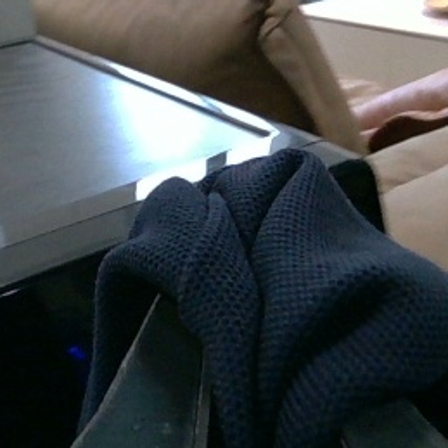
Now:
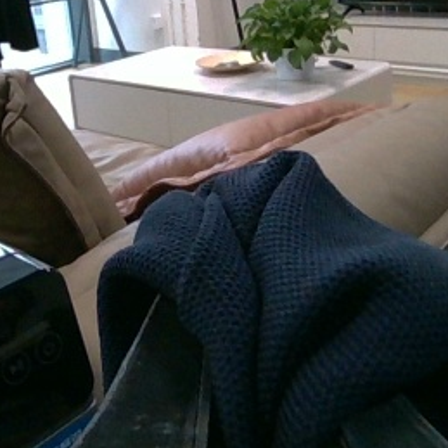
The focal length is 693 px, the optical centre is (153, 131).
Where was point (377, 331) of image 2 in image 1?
on the gripper
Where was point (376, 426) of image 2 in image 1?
on the gripper
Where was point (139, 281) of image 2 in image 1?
on the gripper
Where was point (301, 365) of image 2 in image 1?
on the gripper
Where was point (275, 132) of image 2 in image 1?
out of view
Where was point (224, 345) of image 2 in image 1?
on the gripper
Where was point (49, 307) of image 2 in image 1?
[360, 200]
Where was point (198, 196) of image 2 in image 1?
on the gripper
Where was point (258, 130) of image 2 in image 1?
out of view
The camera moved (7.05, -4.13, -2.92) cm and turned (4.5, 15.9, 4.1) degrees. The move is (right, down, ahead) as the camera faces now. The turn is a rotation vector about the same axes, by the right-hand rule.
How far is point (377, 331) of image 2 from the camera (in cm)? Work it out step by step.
In image 1: it moves with the camera, so can't triangulate
Depth by eye ≈ 6.9 cm
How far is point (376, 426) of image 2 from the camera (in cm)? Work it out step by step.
In image 1: it moves with the camera, so can't triangulate
Depth by eye ≈ 6.3 cm
